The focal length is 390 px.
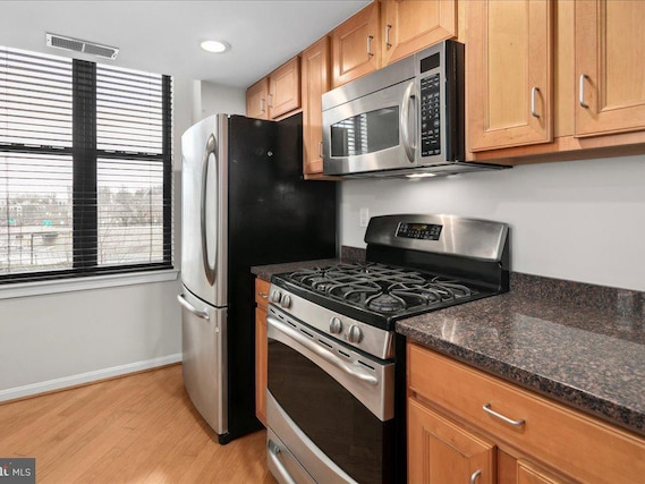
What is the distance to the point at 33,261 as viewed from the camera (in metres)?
2.67

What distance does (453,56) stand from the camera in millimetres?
1405

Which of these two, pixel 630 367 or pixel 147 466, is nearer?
pixel 630 367

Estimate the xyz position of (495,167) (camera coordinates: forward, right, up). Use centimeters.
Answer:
(158, 70, 30)

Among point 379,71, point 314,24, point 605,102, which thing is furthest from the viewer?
point 314,24

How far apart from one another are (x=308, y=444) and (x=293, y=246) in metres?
1.12

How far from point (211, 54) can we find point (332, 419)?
84.5 inches

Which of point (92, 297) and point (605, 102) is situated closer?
point (605, 102)

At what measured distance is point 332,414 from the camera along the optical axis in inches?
56.0

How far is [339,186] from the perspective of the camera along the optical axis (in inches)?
101

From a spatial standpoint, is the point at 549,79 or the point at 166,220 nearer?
the point at 549,79

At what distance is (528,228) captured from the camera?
156 centimetres

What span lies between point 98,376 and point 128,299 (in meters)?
0.59

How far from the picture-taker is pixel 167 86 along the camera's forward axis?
3.12 m

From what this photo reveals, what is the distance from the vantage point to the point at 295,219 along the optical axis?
2354mm

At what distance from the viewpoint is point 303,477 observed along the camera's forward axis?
62.4 inches

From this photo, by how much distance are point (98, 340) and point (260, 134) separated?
6.52 feet

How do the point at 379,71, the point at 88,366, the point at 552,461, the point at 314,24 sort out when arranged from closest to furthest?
the point at 552,461
the point at 379,71
the point at 314,24
the point at 88,366

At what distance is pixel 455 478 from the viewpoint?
1.04 metres

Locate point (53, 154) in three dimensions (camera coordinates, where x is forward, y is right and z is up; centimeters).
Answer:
(270, -186, 60)

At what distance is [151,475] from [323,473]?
0.97 m

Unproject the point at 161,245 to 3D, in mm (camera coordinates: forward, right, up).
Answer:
(3136, -1292, -27)

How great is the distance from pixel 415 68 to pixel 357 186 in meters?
0.99
